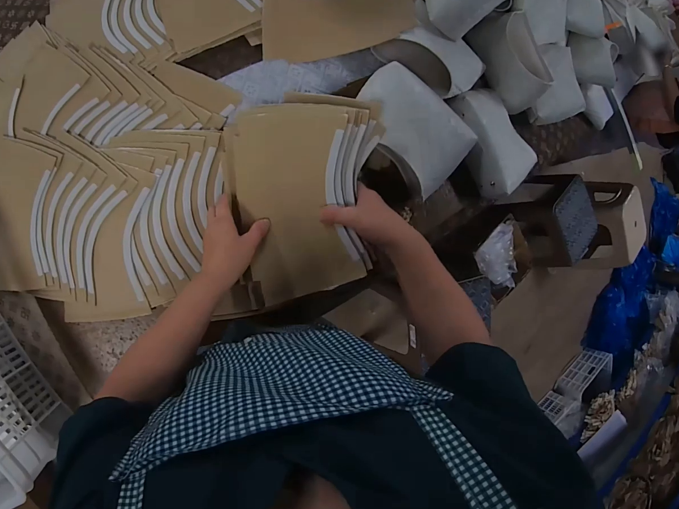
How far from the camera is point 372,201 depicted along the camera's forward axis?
1.538ft

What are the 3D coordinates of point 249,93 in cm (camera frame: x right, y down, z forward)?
(-14.1, -26.6, 51.3)

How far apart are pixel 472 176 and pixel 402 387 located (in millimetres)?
474

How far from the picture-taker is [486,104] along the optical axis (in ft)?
1.820

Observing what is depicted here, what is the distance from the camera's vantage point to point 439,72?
0.598m

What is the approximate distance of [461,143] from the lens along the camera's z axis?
534mm

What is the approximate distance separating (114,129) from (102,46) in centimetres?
17.0

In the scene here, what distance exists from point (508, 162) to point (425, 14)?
0.301 m

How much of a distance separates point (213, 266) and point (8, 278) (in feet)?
1.326

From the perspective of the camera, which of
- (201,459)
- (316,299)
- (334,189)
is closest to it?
(201,459)

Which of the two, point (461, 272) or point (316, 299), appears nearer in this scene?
point (316, 299)

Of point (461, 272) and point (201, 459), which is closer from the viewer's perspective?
point (201, 459)

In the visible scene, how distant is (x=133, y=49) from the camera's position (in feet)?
1.445

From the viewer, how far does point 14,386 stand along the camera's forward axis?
13.61 inches

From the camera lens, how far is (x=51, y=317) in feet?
1.393

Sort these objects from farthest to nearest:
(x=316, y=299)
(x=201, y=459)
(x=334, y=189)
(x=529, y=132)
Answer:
(x=529, y=132) > (x=316, y=299) > (x=334, y=189) > (x=201, y=459)

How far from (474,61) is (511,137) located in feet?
0.512

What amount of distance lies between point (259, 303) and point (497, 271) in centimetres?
94.5

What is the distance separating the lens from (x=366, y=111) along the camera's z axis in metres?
0.451

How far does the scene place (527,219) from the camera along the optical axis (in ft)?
4.168

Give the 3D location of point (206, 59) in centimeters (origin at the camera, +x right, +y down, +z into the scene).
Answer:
(-21.3, -33.1, 48.6)

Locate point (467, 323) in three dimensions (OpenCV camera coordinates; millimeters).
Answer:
(153, 82, 387)
